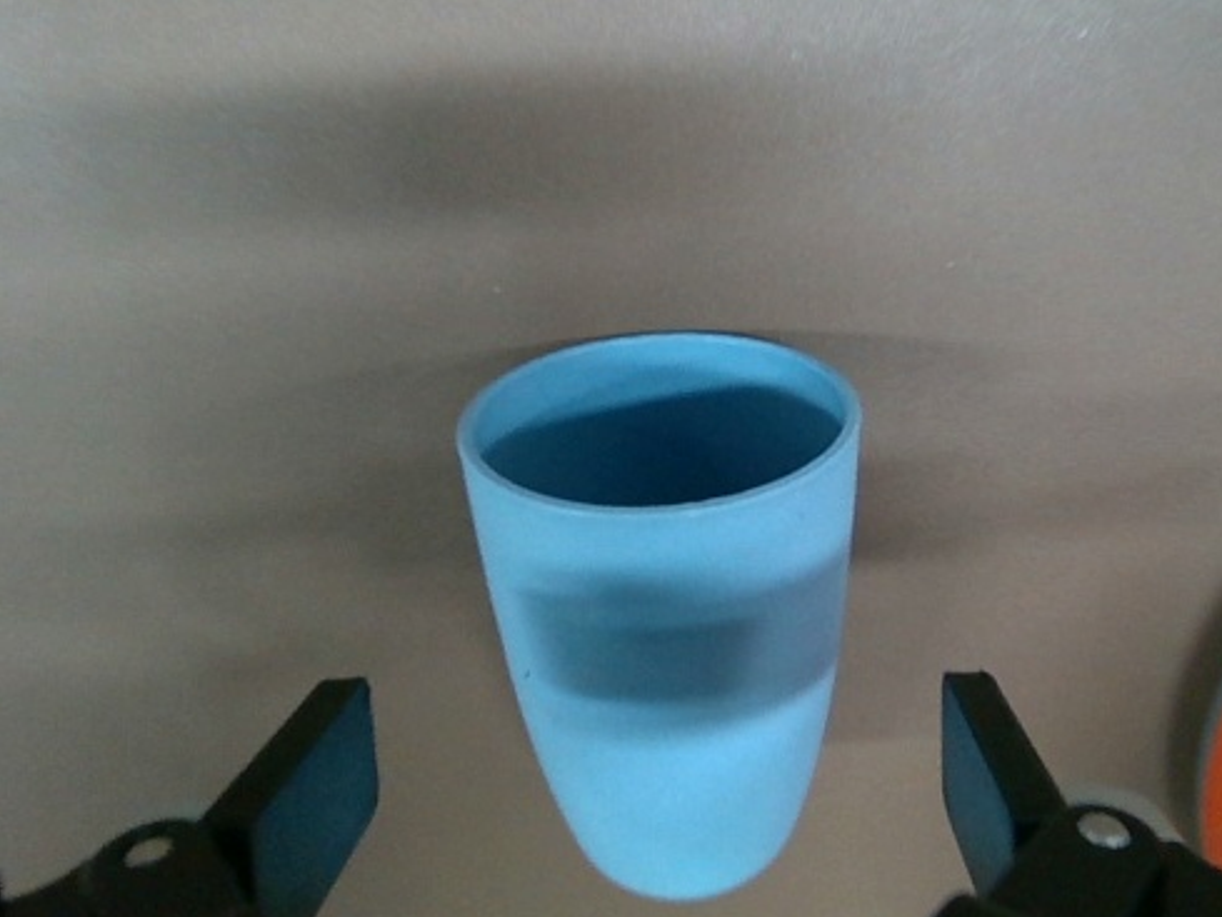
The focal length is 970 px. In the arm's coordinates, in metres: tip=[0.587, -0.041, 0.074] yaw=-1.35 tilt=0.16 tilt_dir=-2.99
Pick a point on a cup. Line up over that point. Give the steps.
Cup: pixel (658, 475)
Spot straight below the gripper: (662, 670)
Gap right in the image ≈ -0.005 m
Gap up in the image ≈ 0.011 m
Image right, in the arm's axes = (cos(yaw), sin(yaw)) = (cos(-1.35), sin(-1.35)) = (0.219, -0.976)
Image up, in the arm's axes = (-sin(yaw), cos(yaw)) = (0.976, 0.219)
Move = gap right × image right + gap up × image up = -0.005 × (0.219, -0.976) + 0.011 × (0.976, 0.219) = (0.010, 0.007) m
Target = tip + move = (0.587, -0.041) + (0.010, 0.007) = (0.597, -0.034) m
Distance to move = √(0.010² + 0.007²) = 0.012 m
Lined up before the move (within 0.02 m)? 0.012 < 0.02, so yes
